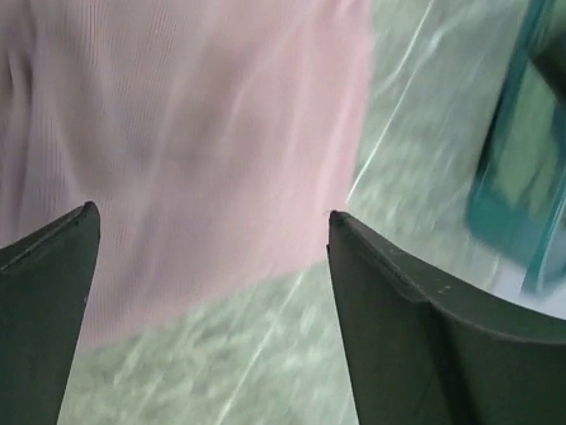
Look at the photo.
What forward advance puts the fingertips level with the teal basket at pixel (526, 226)? Round it. 17 centimetres.
teleop check: sideways distance from claw to the teal basket at pixel (526, 226)? Round it. 28 centimetres right.
